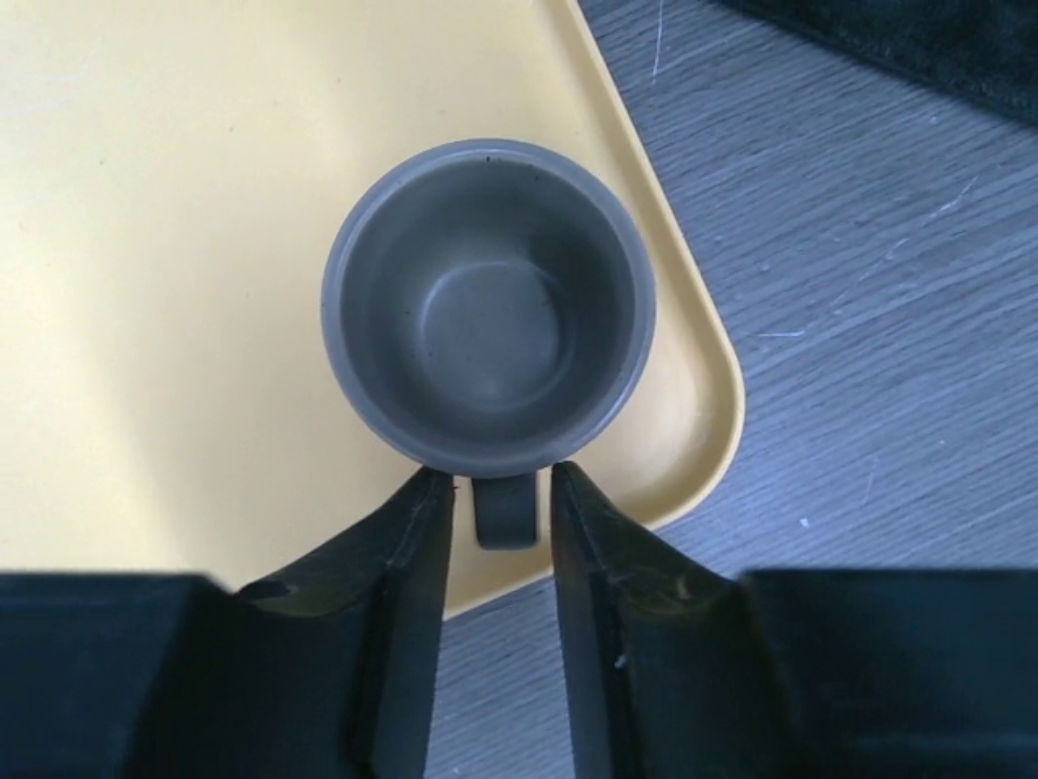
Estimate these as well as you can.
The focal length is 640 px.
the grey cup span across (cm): 6.5
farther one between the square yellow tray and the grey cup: square yellow tray
